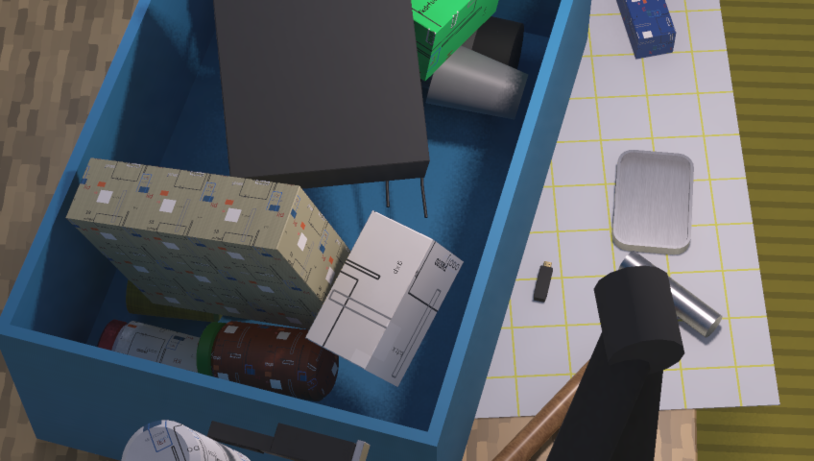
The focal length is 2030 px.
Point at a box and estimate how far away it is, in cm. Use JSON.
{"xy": [211, 240], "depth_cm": 174.6}
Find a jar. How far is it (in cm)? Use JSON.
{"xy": [267, 359], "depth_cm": 183.3}
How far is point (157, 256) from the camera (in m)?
1.828
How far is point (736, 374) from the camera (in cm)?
197.8
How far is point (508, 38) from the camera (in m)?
2.073
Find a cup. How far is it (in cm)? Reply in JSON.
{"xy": [477, 84], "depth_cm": 201.9}
